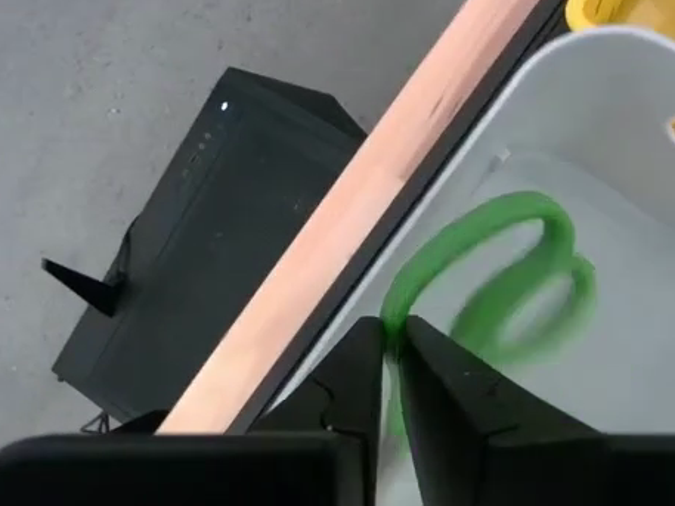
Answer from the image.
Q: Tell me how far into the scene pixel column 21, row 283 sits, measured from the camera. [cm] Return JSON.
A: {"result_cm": 122.5}
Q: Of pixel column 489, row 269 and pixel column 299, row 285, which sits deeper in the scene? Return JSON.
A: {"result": "pixel column 299, row 285"}
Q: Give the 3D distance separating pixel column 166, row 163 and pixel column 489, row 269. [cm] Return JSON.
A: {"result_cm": 113.6}
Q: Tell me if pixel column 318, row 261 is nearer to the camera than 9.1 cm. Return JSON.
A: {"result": false}
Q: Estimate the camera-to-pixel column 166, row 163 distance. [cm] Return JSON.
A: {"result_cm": 117.2}
